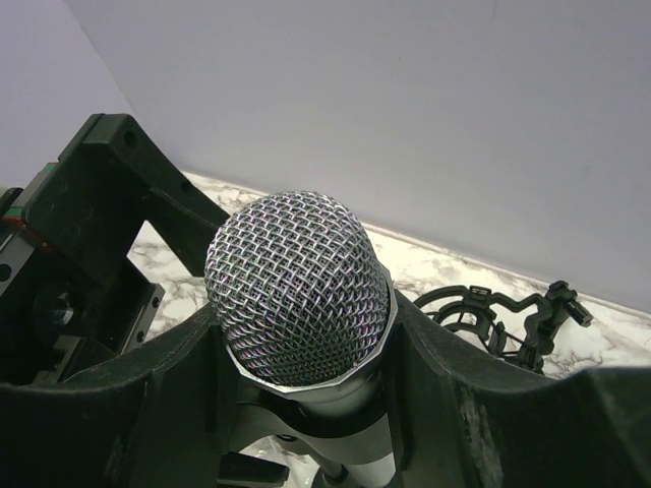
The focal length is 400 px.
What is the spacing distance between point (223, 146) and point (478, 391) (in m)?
0.718

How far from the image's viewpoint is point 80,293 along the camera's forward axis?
0.551 ft

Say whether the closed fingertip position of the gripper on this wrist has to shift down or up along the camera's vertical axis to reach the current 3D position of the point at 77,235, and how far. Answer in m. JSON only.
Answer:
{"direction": "up", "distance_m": 0.024}

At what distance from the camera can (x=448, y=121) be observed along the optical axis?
17.15 inches

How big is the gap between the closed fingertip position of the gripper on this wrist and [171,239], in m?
0.094

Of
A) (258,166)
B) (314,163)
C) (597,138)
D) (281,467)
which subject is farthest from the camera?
(258,166)

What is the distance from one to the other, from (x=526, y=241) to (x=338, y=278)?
0.476 meters

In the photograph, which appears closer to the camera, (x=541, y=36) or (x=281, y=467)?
(x=281, y=467)

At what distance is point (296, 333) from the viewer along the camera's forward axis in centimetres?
9.0

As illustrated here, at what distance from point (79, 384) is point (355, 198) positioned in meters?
0.569

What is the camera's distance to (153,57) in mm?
626

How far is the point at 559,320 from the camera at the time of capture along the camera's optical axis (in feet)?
1.014

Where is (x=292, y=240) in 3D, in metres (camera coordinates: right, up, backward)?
(-0.008, 0.001, -0.090)

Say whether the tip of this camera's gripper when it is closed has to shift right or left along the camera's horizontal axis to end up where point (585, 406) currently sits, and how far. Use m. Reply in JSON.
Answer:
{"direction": "right", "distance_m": 0.030}

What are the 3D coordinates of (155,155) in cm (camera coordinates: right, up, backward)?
(-7.8, 4.1, -17.9)

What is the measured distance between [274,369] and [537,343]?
252 mm

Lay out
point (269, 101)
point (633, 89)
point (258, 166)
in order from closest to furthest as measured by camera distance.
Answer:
point (633, 89) → point (269, 101) → point (258, 166)

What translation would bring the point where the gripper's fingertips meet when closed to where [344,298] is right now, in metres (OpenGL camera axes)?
(0.010, 0.008, 0.058)

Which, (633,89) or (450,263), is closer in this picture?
(633,89)

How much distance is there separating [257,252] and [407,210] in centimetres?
50.5

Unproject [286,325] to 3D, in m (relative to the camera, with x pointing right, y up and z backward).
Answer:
(-0.009, -0.018, -0.088)

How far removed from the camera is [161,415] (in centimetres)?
7.5

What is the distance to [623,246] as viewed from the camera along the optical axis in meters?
0.431

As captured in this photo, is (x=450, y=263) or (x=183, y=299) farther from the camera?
(x=183, y=299)

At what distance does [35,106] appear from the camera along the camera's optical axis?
2.076ft

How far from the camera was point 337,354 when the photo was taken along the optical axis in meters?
0.094
